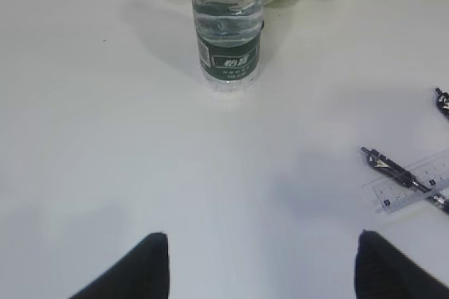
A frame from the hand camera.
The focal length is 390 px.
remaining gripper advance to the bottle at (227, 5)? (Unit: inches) 8.7
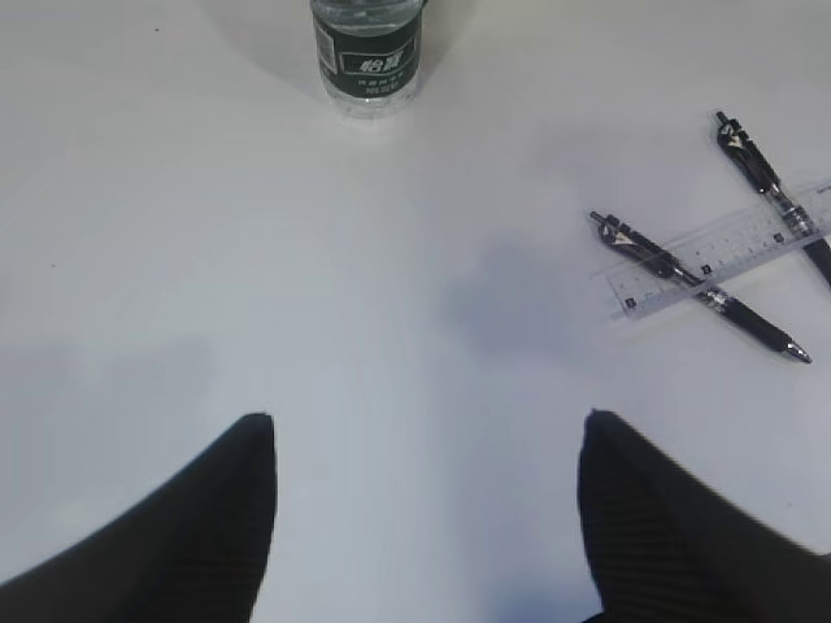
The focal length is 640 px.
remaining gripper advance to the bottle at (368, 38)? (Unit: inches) 9.6
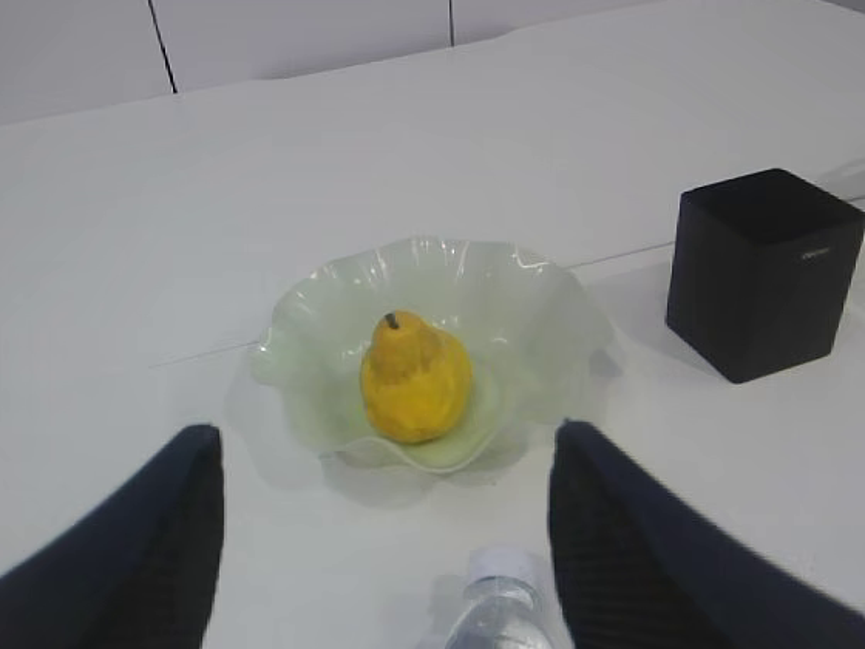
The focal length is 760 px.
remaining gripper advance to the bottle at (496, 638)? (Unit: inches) 5.5
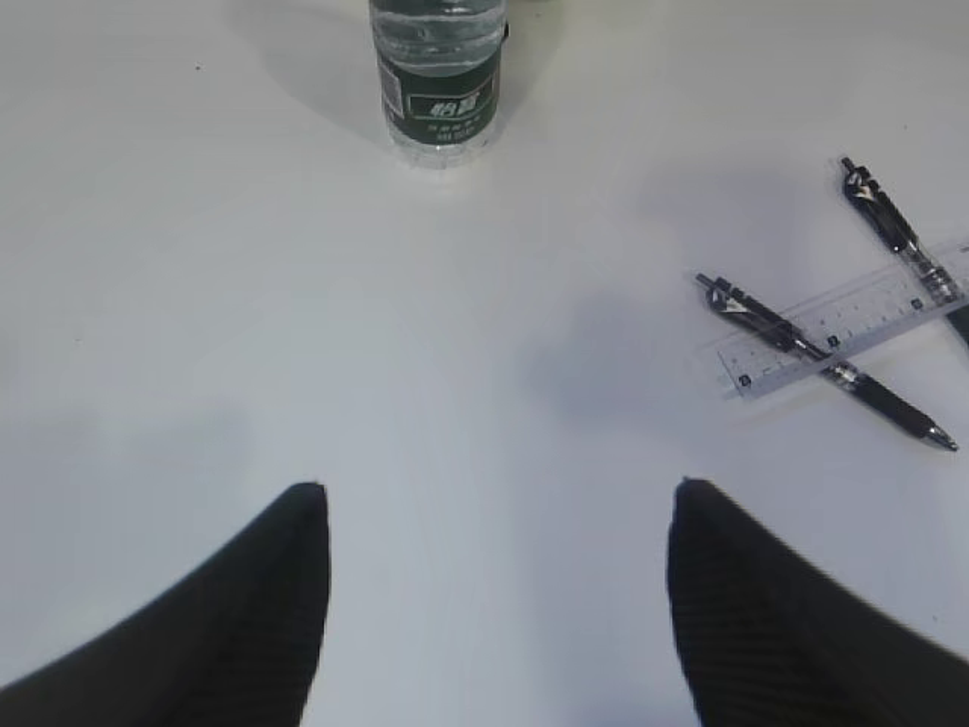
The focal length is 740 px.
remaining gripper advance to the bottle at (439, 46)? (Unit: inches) 9.3
